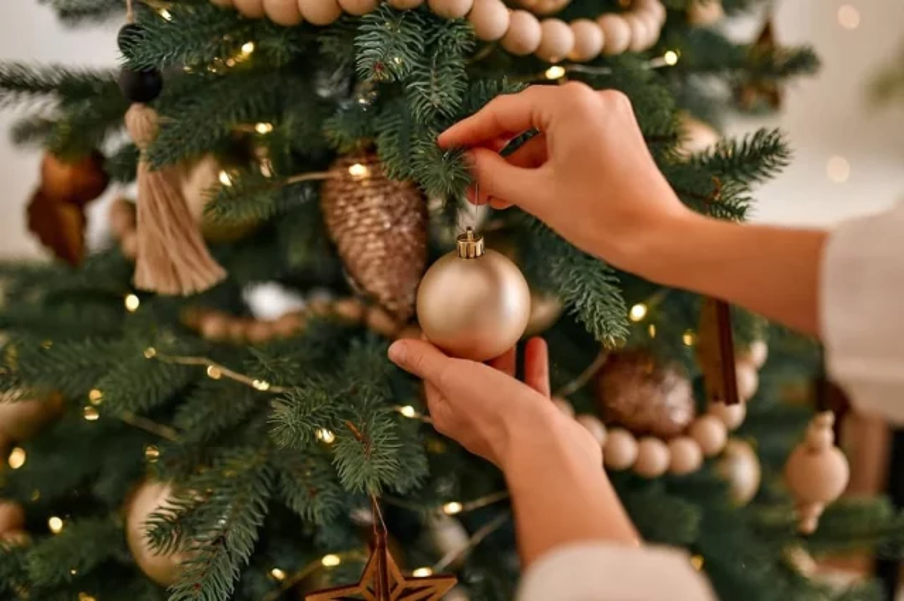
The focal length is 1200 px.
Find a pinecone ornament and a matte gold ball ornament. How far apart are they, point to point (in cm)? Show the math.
Pinecone ornament: at (377, 231), depth ≈ 69.2 cm
Matte gold ball ornament: at (473, 301), depth ≈ 59.4 cm
Offset across the image ≈ 6.7 cm
Depth offset = 69.2 - 59.4 = 9.8 cm
Total distance = √(offset across the image² + depth offset²) = √(6.7² + 9.8²) = 11.9 cm
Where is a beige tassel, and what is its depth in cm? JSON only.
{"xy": [165, 224], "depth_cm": 71.1}
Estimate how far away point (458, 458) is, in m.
0.76
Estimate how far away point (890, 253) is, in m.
0.48
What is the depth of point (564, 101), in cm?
56.2
